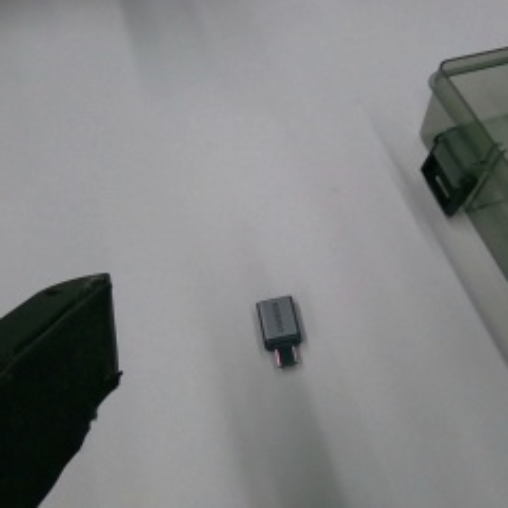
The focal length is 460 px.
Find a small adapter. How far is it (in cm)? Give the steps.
Location: (280, 329)
Opposite edges: (274, 298), (287, 364)
Size in pixels = sqrt((287 - 274)^2 + (364 - 298)^2) = 67 px
Actual size: about 2.5 cm
Depth = focal length * actual size / size in pixels = 460 * 2.5 / 67 = 17.2 cm
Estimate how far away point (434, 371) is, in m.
0.172
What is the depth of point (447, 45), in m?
0.260
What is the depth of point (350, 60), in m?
0.255
